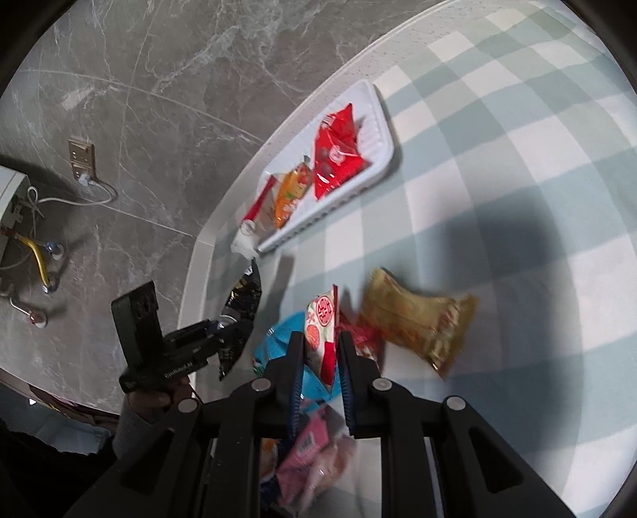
what depth is the spot at [244, 167] at

Somewhere near 468 mm.

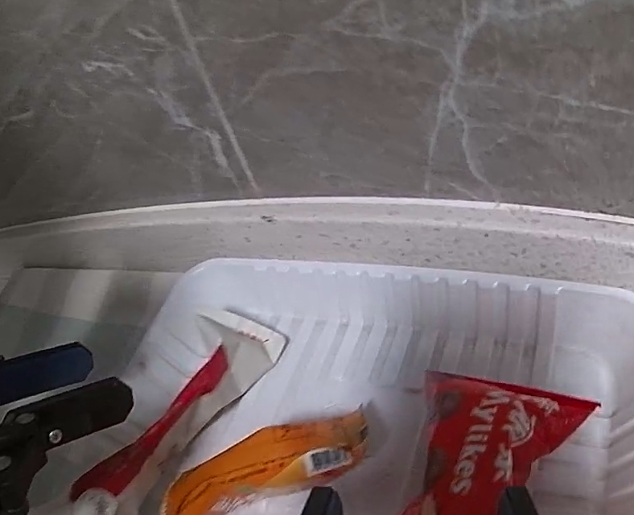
what depth is the spot at [360, 139] at

Somewhere near 239 mm.

